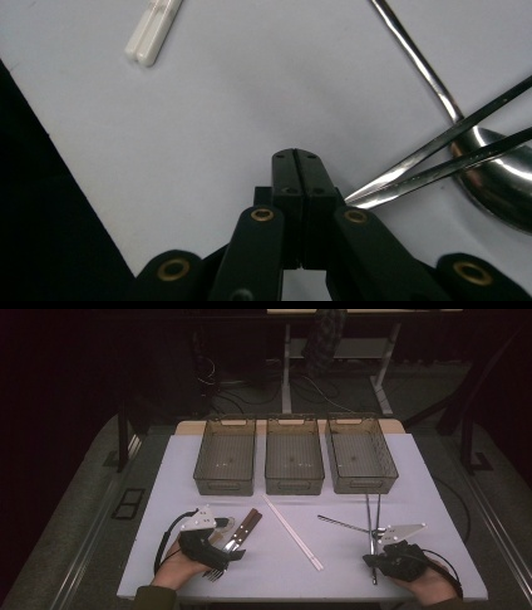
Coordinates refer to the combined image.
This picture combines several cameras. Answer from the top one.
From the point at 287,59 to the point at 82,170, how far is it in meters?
0.11

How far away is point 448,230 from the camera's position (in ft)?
0.35

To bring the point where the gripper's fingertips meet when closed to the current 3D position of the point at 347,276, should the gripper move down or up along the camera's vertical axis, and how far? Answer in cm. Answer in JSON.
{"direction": "down", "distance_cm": 2.1}

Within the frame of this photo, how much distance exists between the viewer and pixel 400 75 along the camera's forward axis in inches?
5.02

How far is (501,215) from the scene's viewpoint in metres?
0.10

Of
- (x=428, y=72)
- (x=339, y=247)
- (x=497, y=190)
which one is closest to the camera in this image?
(x=339, y=247)

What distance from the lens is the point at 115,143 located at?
0.13 metres

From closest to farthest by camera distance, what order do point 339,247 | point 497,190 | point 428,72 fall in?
1. point 339,247
2. point 497,190
3. point 428,72

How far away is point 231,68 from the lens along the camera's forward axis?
0.14m

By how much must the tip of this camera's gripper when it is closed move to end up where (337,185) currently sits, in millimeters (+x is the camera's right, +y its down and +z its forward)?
(21, 8, 2)

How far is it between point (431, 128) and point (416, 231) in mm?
45

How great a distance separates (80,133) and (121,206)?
0.146 ft

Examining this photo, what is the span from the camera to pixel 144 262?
4.40 inches

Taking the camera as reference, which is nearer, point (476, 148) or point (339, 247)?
point (339, 247)

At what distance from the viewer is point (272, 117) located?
0.13 metres

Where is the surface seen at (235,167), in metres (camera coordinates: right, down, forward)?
(-0.013, 0.007, 0.121)

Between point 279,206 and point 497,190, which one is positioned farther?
point 497,190

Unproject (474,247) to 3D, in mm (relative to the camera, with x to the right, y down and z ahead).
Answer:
(79, 37, 103)

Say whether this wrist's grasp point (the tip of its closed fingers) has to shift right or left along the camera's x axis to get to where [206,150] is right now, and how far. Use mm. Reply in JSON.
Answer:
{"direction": "left", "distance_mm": 36}

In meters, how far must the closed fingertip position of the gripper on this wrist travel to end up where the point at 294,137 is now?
0.02

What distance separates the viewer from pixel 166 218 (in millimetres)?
117

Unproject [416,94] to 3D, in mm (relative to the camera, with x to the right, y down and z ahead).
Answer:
(69, -25, 124)

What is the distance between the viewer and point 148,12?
5.77 inches

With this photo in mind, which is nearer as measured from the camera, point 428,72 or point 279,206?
point 279,206

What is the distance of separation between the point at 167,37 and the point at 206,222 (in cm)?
10.2

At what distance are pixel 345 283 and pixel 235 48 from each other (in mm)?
120

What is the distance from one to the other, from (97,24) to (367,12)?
0.15 metres
